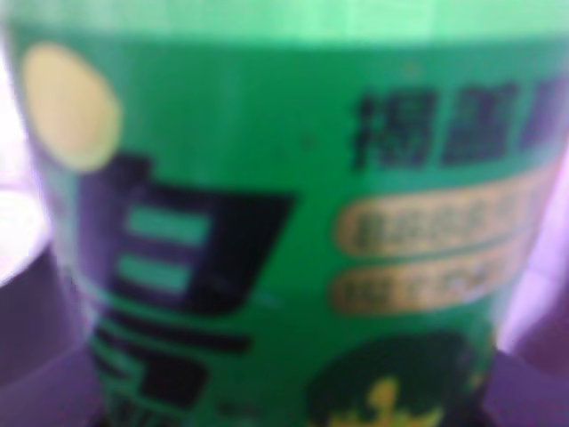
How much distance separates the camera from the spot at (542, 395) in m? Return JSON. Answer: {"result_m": 0.060}
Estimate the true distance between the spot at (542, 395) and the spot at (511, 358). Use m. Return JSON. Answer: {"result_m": 0.012}
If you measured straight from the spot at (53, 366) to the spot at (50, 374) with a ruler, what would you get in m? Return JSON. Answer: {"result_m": 0.003}
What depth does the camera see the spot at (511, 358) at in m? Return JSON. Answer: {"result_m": 0.072}
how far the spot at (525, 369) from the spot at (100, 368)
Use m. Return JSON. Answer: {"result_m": 0.067}
